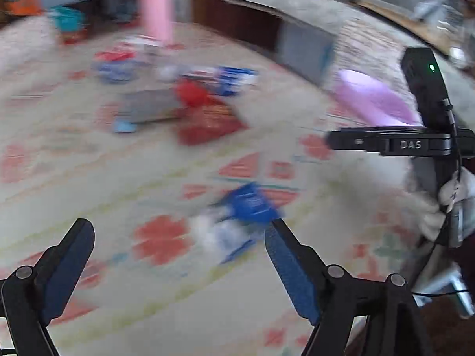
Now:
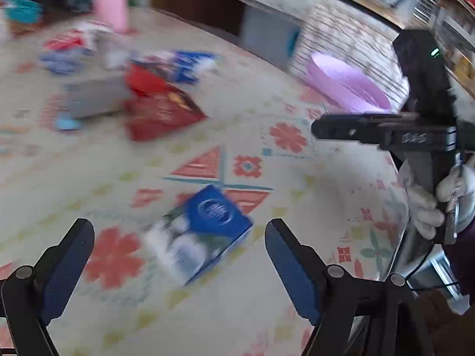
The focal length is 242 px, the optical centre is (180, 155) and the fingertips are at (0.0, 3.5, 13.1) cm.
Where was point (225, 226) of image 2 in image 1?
[259, 215]
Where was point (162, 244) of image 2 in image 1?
[206, 228]
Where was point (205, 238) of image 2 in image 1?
[242, 224]
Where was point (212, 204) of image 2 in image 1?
[249, 198]
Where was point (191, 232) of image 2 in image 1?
[231, 219]
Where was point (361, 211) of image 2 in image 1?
[379, 215]
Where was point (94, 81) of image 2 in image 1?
[149, 91]
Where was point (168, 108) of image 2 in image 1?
[214, 118]
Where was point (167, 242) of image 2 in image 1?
[210, 227]
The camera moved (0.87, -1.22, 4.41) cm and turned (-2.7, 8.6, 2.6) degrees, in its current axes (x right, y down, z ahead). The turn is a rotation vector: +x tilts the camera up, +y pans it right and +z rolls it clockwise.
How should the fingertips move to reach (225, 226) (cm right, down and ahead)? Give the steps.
Match in image 1: (259, 215)
Lens distortion: small
Without the rotation = (259, 215) rotated by (2.7, -8.6, -2.6) degrees = (222, 198)
Disparity in y = 198 - 226 = -28 px
Pixels from centre = 198 - 155 = 43 px
Depth = (focal length * move down - pixels from centre * move ahead) / disparity = (242 * (-1.22) - 43 * 4.41) / (-28) = (-295.24 - 189.63) / (-28) = -484.87 / (-28) = 17.3 cm
Right of the camera: about 3.4 cm
Down from the camera: about 5.3 cm
Offset = (right, down, depth) - fingertips = (3.4, 5.3, 17.3) - (0.0, 3.5, 13.1) = (3.4, 1.8, 4.2) cm
Is that point where the fingertips would close? no
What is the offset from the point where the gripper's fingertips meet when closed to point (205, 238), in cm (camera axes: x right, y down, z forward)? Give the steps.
Match in image 1: (242, 224)
Lens distortion: small
Without the rotation = (242, 224) rotated by (2.7, -8.6, -2.6) degrees = (207, 208)
Disparity in y = 208 - 238 = -30 px
Pixels from centre = 208 - 155 = 53 px
Depth = (focal length * move down - pixels from centre * move ahead) / disparity = (242 * (-1.22) - 53 * 4.41) / (-30) = (-295.24 - 233.73) / (-30) = -528.97 / (-30) = 17.6 cm
Right of the camera: about 1.9 cm
Down from the camera: about 6.3 cm
Offset = (right, down, depth) - fingertips = (1.9, 6.3, 17.6) - (0.0, 3.5, 13.1) = (1.9, 2.8, 4.5) cm
Is that point where the fingertips would close? no
